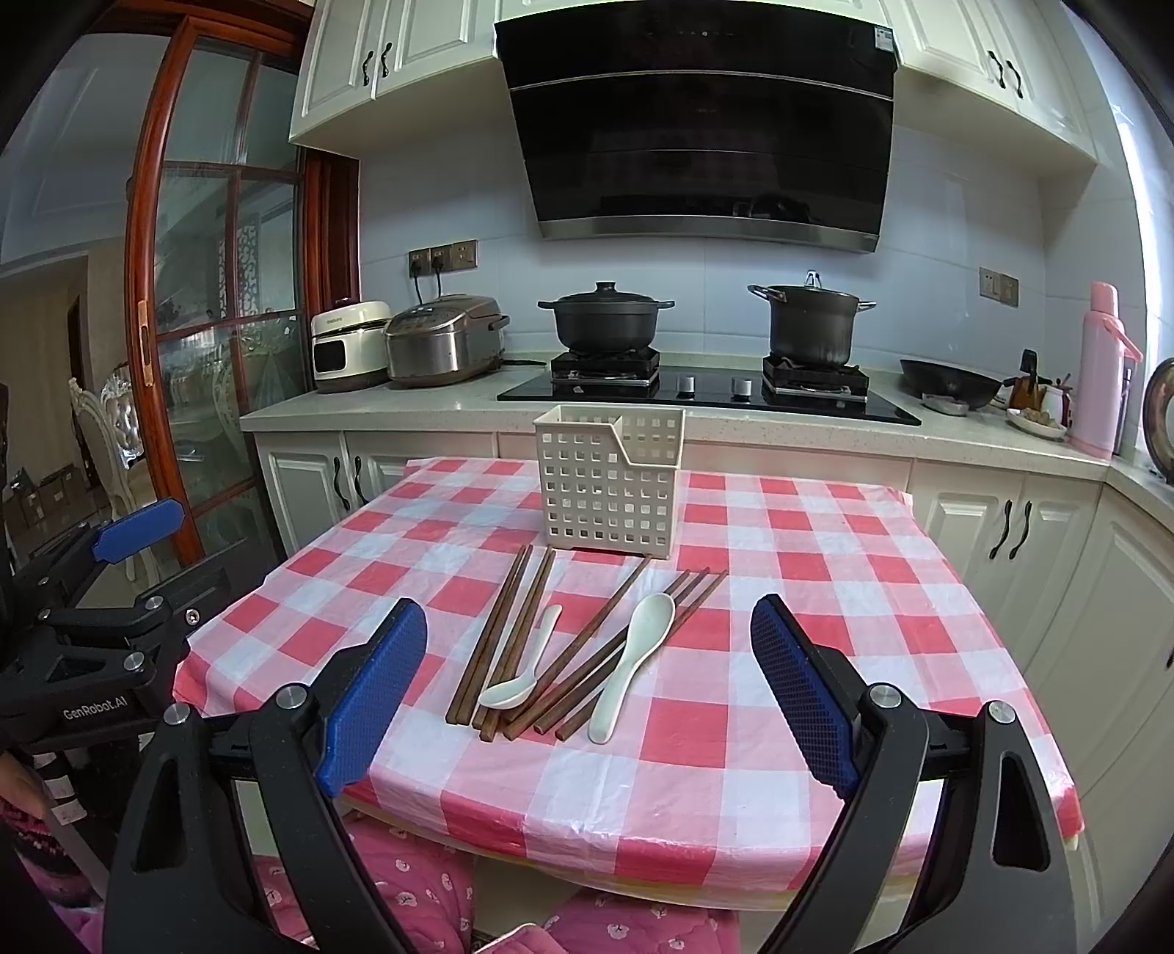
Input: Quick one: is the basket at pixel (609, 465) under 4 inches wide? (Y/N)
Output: N.
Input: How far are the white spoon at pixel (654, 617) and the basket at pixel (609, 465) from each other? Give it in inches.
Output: 6.3 inches.
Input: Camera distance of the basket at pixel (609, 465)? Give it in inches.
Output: 17.8 inches.
